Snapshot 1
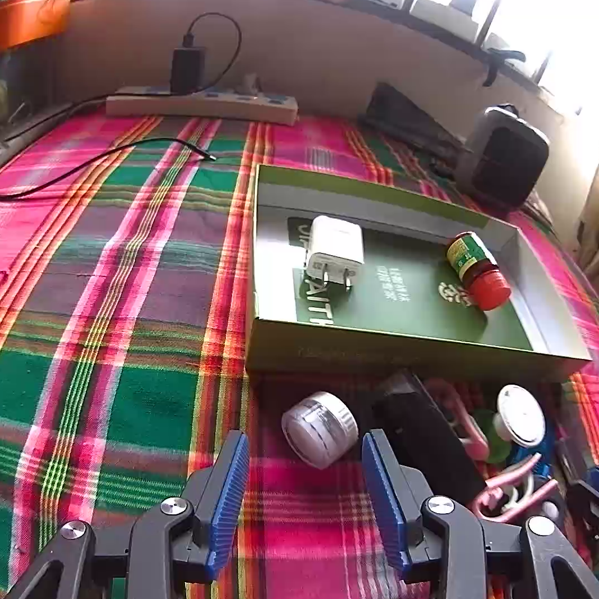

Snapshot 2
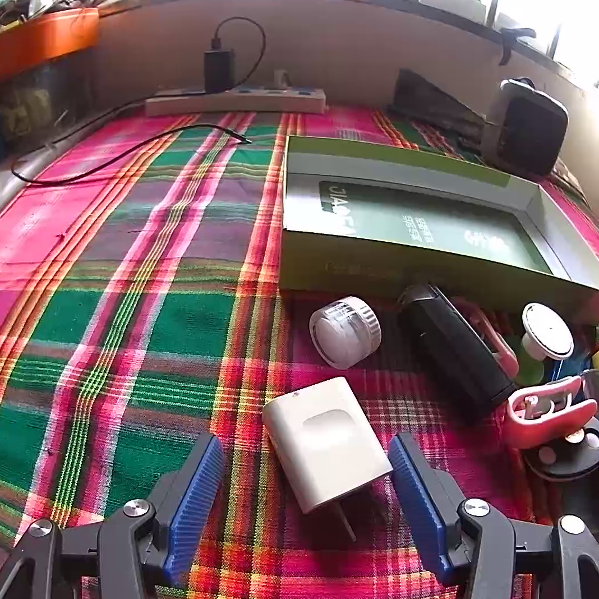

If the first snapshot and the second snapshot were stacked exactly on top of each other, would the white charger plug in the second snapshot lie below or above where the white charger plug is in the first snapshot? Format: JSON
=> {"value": "below"}
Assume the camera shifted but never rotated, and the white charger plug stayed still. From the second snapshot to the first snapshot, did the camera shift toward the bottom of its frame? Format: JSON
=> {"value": "yes"}
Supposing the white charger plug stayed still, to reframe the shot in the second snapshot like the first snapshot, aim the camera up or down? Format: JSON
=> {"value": "down"}
